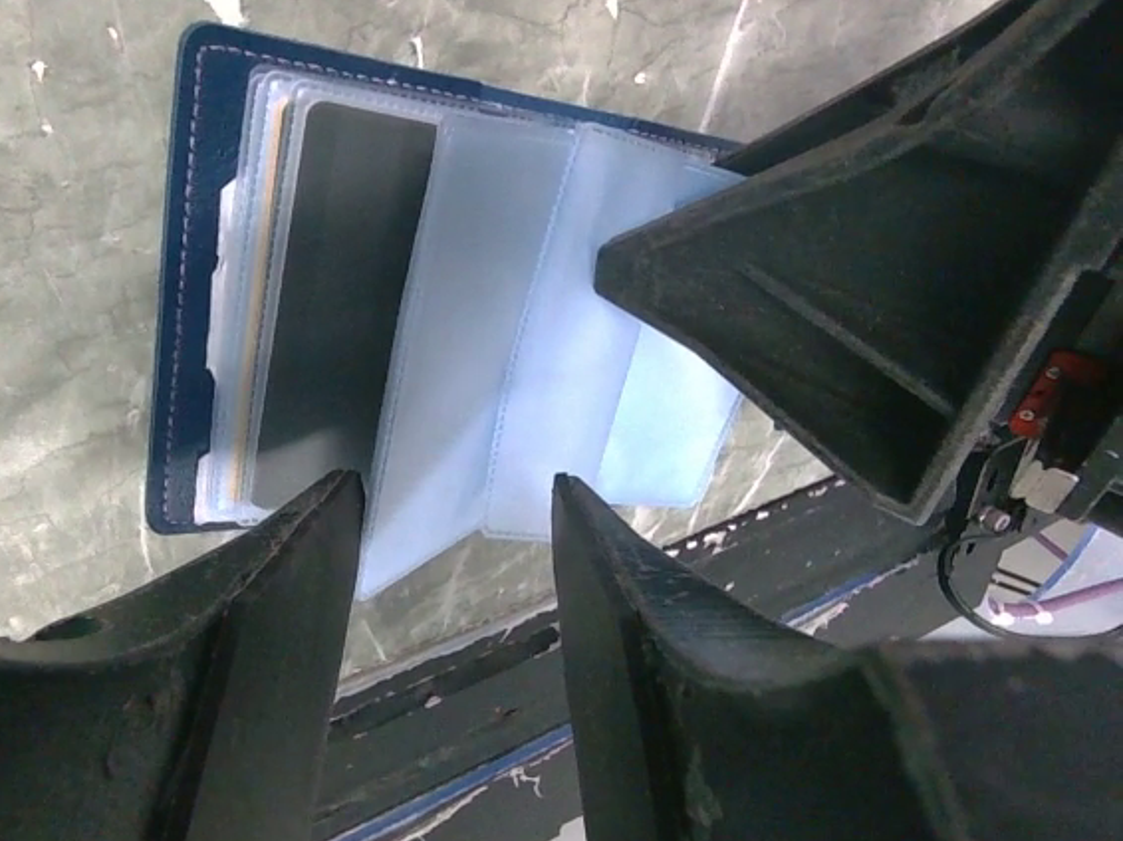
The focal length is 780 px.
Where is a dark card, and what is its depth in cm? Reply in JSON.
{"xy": [366, 161], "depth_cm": 14.8}
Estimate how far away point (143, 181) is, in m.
0.142
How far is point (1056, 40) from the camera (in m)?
0.090
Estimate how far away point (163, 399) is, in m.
0.159
